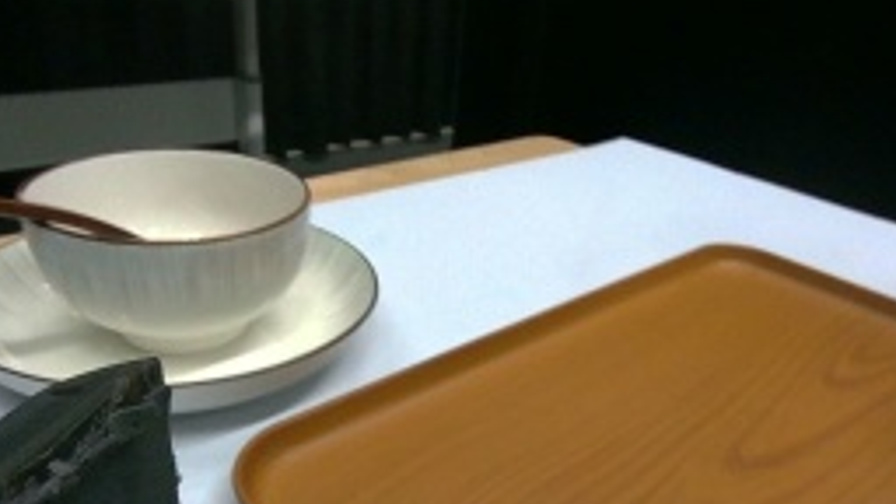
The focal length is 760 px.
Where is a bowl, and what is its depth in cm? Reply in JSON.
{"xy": [173, 288], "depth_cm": 28.4}
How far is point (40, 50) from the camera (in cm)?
171.4
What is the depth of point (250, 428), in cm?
29.9
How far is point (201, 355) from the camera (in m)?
0.324
